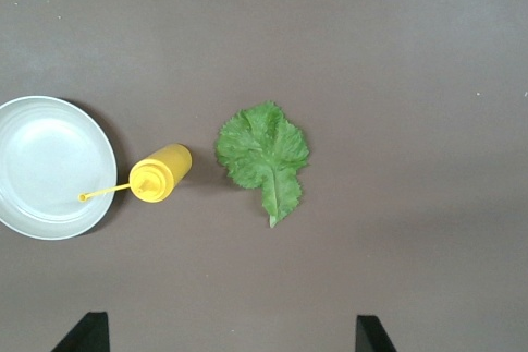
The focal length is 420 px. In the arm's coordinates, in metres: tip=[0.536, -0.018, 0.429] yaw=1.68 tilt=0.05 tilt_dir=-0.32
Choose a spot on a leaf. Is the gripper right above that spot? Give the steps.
Leaf: at (262, 148)
Where the gripper would land: (258, 168)
Offset right in the picture ≈ 0.006 m
Offset up in the picture ≈ 0.026 m
Picture right, in the arm's axes = (cos(yaw), sin(yaw)) = (cos(1.68), sin(1.68)) = (-0.109, 0.994)
Picture up, in the arm's axes = (-sin(yaw), cos(yaw)) = (-0.994, -0.109)
Move = offset right · picture right + offset up · picture up = 0.006 · (-0.109, 0.994) + 0.026 · (-0.994, -0.109) = (-0.026, 0.003) m
New position = tip + move = (0.536, -0.018) + (-0.026, 0.003) = (0.510, -0.015) m
Distance to move = √((-0.026)² + 0.003²) = 0.026 m
Lined up (within 0.02 m)? 0.026 ≥ 0.02, so no
